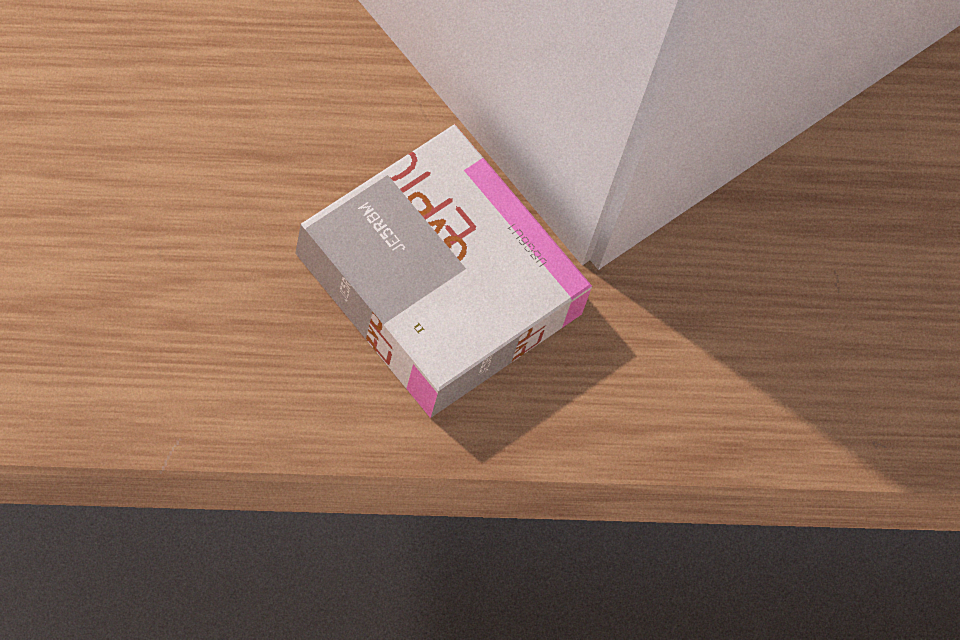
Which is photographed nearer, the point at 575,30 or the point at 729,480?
the point at 575,30

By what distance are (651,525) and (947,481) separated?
839mm

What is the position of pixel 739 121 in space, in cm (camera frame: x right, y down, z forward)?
(8.5, -6.5, 112.7)

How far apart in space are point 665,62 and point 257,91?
7.43 inches

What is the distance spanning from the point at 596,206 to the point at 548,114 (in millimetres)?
35

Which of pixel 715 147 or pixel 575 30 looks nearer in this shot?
pixel 575 30

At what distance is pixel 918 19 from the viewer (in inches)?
46.19

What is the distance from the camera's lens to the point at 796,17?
3.526 feet

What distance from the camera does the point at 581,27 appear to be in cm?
105.9

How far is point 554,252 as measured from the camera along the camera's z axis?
3.713 ft

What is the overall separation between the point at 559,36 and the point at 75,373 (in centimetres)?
19.3

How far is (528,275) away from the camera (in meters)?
1.127

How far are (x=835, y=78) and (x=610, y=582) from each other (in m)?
0.829

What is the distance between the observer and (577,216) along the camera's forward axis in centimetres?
113.9

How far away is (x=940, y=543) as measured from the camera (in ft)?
6.546

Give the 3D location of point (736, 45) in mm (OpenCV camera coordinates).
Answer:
(79, -84, 1056)

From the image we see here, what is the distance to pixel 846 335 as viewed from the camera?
3.804ft

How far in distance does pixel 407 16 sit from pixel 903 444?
0.721 feet

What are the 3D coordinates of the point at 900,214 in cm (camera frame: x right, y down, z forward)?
(14.4, -3.6, 118.2)

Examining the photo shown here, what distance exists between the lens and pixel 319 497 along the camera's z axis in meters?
1.126

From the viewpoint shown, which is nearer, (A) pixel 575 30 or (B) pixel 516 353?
(A) pixel 575 30
